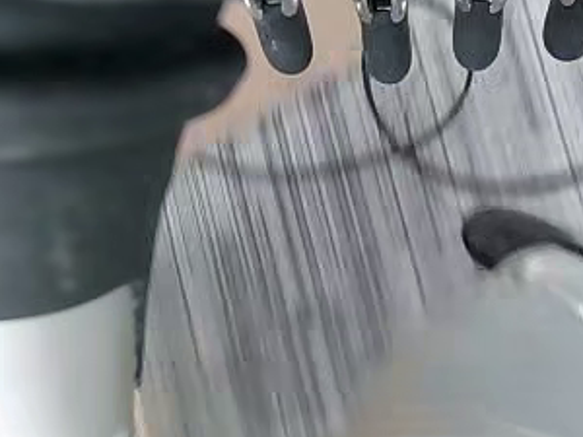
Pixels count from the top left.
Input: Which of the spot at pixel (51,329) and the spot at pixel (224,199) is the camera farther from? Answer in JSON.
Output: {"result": "spot at pixel (224,199)"}
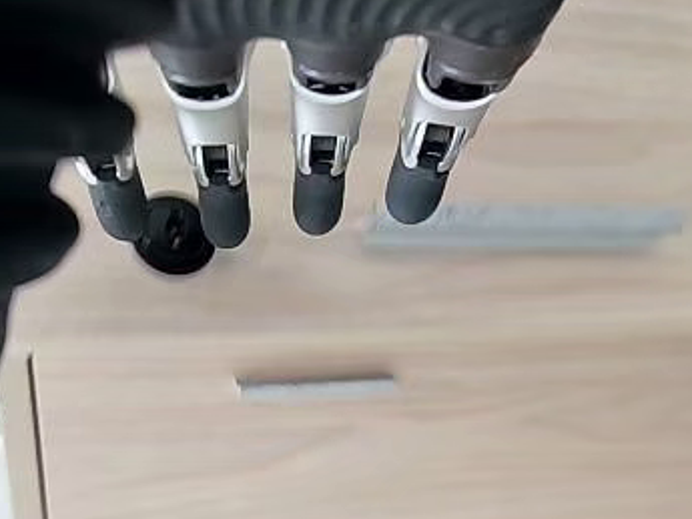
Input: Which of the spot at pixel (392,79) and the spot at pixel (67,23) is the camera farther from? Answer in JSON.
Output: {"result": "spot at pixel (392,79)"}
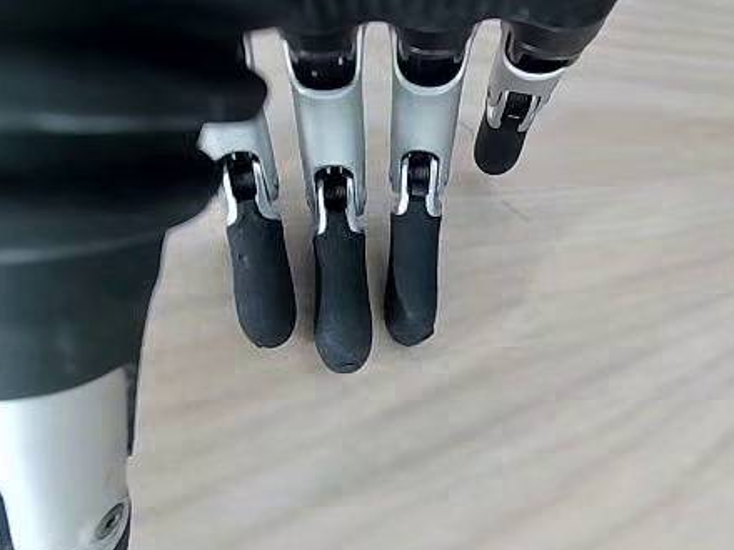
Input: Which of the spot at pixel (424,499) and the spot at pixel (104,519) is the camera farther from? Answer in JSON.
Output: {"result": "spot at pixel (424,499)"}
